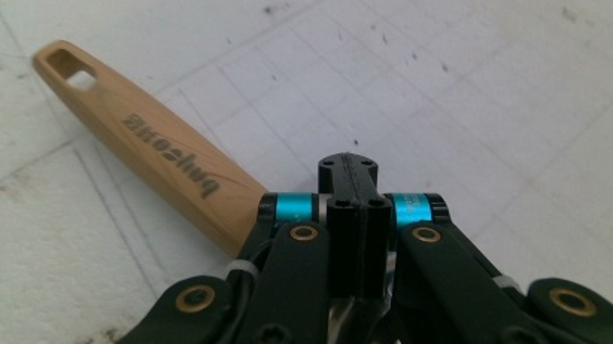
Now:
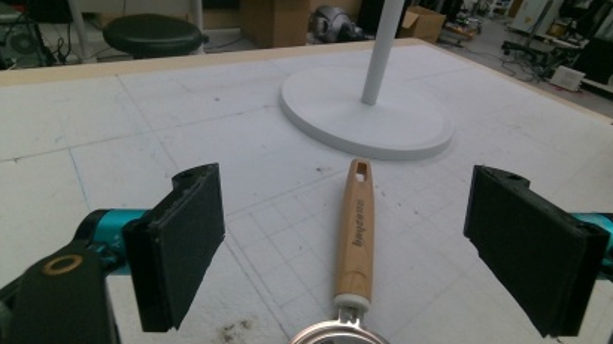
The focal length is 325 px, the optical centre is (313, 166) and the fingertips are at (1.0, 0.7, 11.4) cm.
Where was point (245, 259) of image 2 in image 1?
[123, 207]
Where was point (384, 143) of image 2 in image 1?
out of view
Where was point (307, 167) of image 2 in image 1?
[248, 9]
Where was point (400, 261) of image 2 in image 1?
[409, 170]
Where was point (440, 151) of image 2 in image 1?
out of view
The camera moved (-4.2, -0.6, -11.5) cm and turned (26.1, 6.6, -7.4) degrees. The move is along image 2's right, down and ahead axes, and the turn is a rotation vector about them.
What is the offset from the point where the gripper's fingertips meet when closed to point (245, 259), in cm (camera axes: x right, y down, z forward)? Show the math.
Match in image 1: (123, 207)
Lens distortion: small
With the camera's turn undone = (123, 207) rotated by (-26.1, -6.6, 7.4) degrees = (13, 354)
Shift in x = 13 - 245 = -232 px
Pixels from centre = 13 - 313 = -300 px
Depth = (focal length * move right - pixels from centre * move ahead) / shift = (325 * (-4.2) - (-300) * (-11.5)) / (-232) = (-1365 - 3450) / (-232) = -4815 / (-232) = 20.8 cm
Right of the camera = (x - centre x) * depth / focal length = (245 - 313) * 20.8 / 325 = -4.4 cm
Down from the camera = (y - centre y) * depth / focal length = (259 - 166) * 20.8 / 325 = 6.0 cm
Offset = (right, down, depth) - fingertips = (-4.4, 6.0, 20.8) - (1.0, 0.7, 11.4) = (-5.4, 5.3, 9.4) cm
Between the fingers? no
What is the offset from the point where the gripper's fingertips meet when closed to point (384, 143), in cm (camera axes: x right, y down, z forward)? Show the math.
Match in image 1: out of view, so can't triangulate
Depth by eye ≈ 32.3 cm
Right of the camera = (x - centre x) * depth / focal length = (384 - 313) * 32.3 / 325 = 7.1 cm
Down from the camera = (y - centre y) * depth / focal length = (143 - 166) * 32.3 / 325 = -2.3 cm
Offset = (right, down, depth) - fingertips = (7.1, -2.3, 32.3) - (1.0, 0.7, 11.4) = (6.1, -3.0, 20.9) cm
Between the fingers? no
